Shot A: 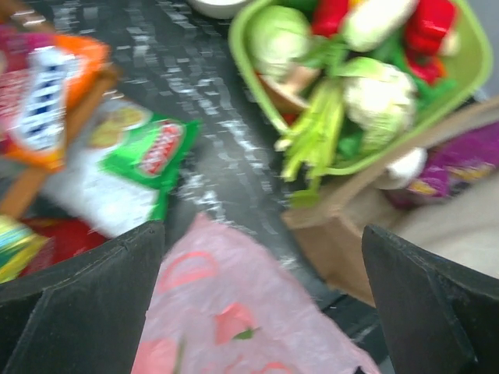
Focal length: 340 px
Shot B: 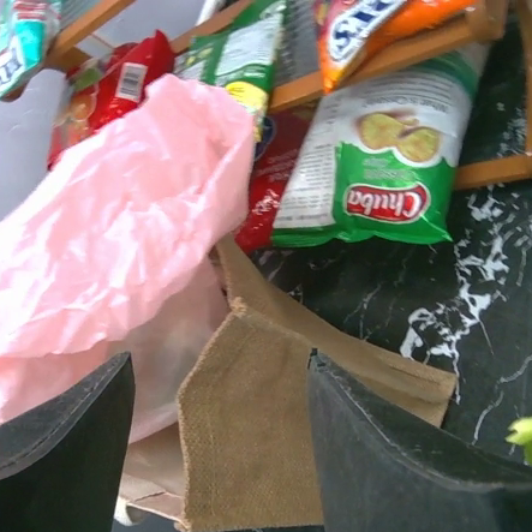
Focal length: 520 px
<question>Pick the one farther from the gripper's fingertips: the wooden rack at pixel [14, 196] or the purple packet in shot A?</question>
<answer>The purple packet</answer>
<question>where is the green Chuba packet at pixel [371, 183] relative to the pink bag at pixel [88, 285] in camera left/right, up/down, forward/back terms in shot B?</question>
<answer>Right by 18.9 centimeters, up by 8.6 centimeters, forward by 15.7 centimeters</answer>
